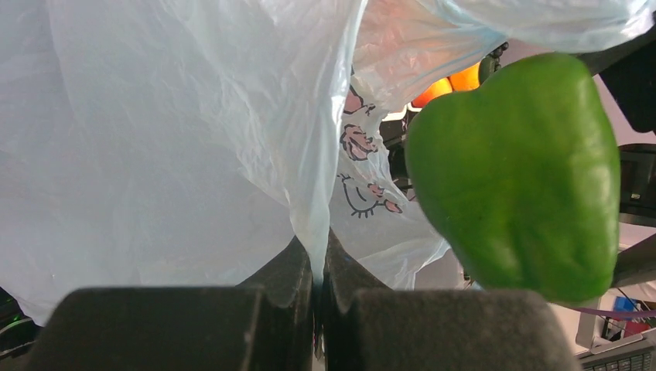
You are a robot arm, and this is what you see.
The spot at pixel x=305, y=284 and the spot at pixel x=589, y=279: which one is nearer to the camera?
the spot at pixel x=305, y=284

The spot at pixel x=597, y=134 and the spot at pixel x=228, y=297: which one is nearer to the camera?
the spot at pixel x=228, y=297

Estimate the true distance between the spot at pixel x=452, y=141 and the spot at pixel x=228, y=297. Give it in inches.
around 4.4 in

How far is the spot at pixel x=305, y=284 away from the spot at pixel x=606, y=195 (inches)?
around 4.2 in

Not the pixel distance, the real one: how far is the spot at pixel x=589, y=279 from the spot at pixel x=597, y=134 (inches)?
around 2.1 in

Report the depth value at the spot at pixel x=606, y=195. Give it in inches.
around 4.4 in

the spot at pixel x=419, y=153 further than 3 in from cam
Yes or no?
yes

